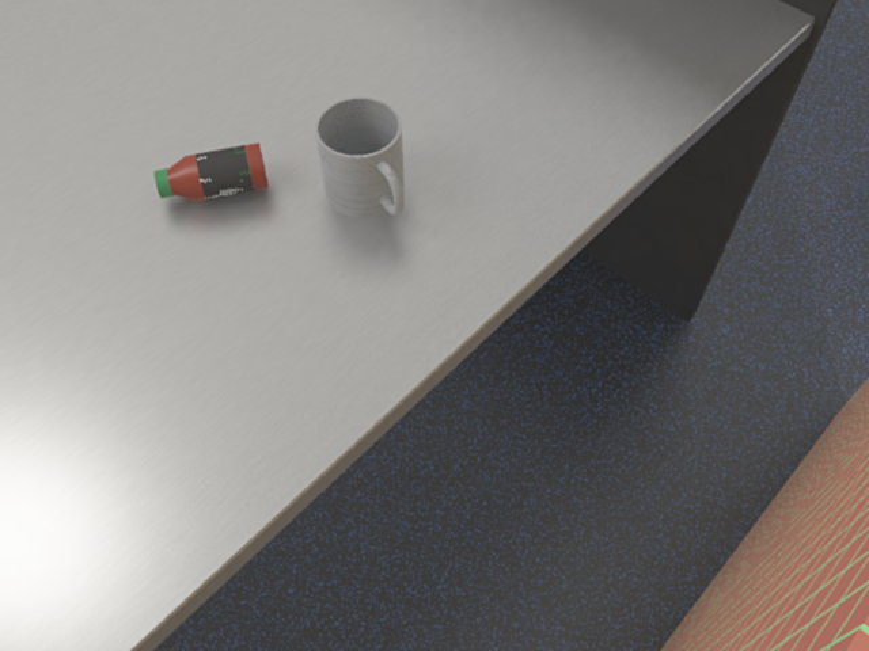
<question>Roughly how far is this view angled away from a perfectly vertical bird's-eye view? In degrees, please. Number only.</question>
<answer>34</answer>
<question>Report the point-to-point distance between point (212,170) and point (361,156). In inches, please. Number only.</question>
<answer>6.5</answer>
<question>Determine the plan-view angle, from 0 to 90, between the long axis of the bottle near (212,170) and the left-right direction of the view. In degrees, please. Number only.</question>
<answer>14</answer>
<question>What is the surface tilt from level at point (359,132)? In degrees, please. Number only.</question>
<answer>90</answer>
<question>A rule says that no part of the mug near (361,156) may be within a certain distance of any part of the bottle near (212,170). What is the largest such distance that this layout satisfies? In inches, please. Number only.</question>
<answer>2.2</answer>
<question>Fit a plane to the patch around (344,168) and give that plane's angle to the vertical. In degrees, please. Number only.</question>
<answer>0</answer>
